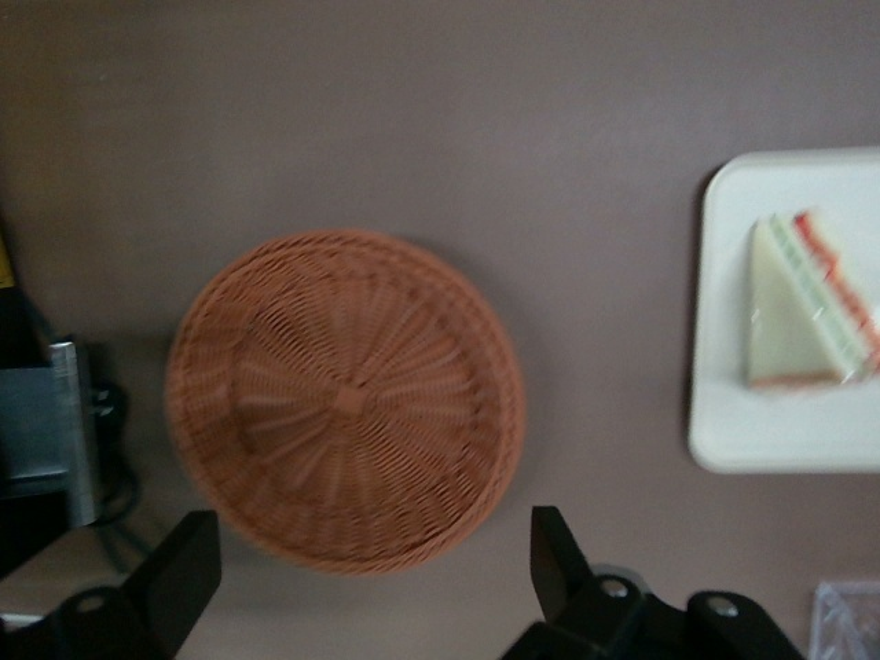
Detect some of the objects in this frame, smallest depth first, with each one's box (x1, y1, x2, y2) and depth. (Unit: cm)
1. sandwich wedge: [747, 212, 880, 388]; 38.5 cm
2. white rectangular plate: [689, 148, 880, 472]; 46.9 cm
3. brown wicker basket: [166, 231, 525, 573]; 48.0 cm

